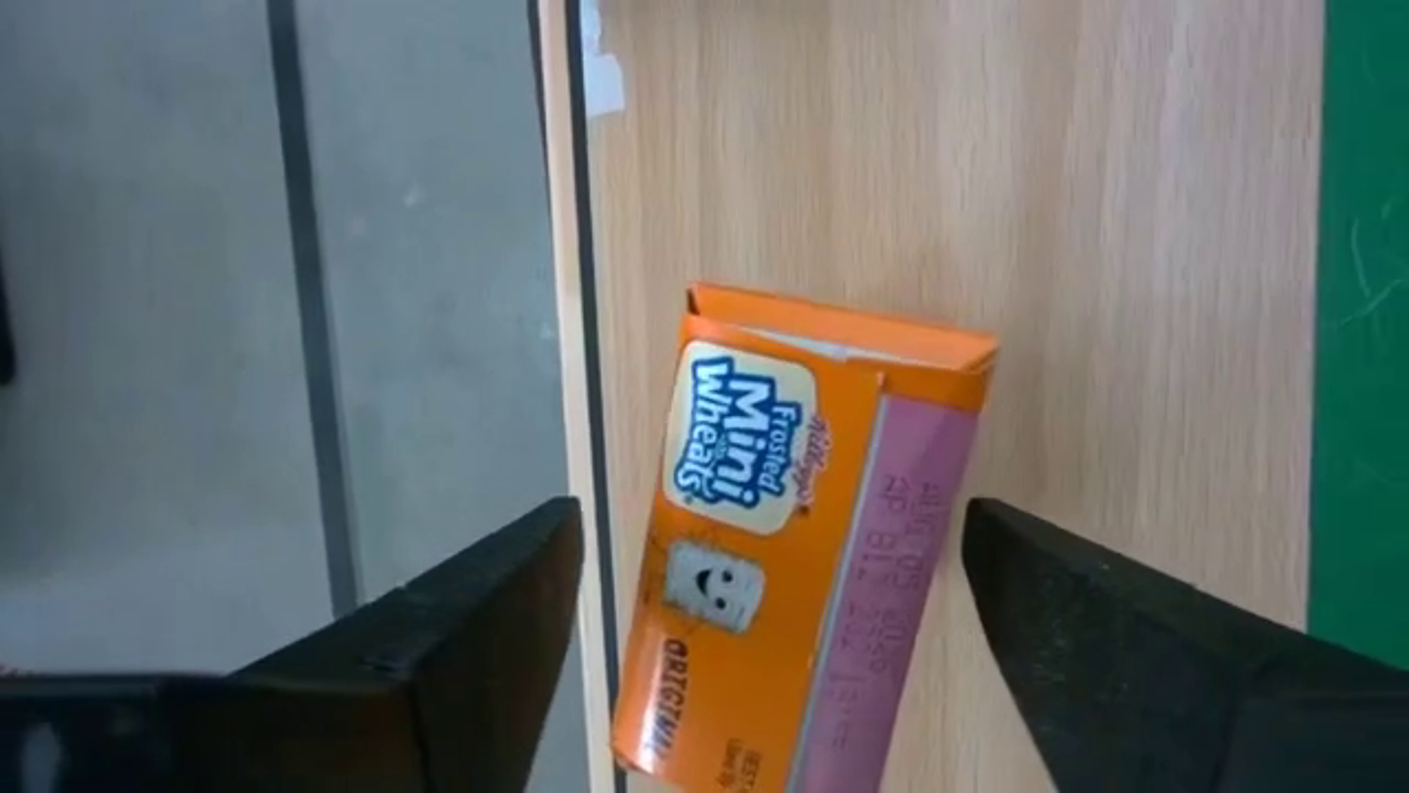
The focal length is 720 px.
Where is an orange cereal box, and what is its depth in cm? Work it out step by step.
Position in the image: (804, 553)
Opposite edges: (648, 528), (930, 580)
Size in the image = √((930 − 648)² + (580 − 528)²) = 287 px
True size ≈ 3.7 cm
Distance from the camera = focal length × true size / size in the image = 720 × 3.7 / 287 = 9.3 cm
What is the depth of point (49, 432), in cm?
168.9
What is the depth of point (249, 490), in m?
1.488
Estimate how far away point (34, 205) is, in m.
1.630
